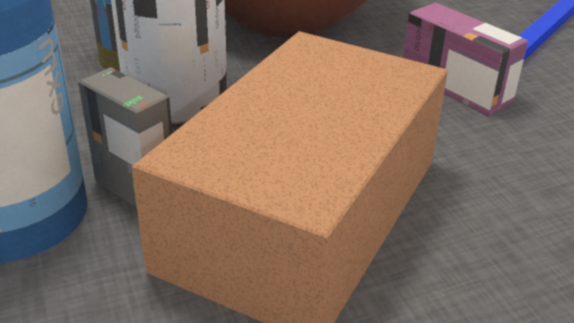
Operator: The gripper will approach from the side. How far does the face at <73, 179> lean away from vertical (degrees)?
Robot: about 0°
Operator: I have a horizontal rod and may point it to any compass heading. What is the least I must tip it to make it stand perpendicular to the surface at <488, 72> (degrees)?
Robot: about 0°
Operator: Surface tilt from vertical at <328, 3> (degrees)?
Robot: about 28°
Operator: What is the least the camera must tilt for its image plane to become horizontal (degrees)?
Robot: about 54°
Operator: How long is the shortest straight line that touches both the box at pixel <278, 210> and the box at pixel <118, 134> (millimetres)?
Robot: about 16mm
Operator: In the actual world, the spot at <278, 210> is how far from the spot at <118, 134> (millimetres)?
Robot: about 93mm
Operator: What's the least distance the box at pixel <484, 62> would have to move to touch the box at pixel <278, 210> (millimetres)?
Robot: about 57mm
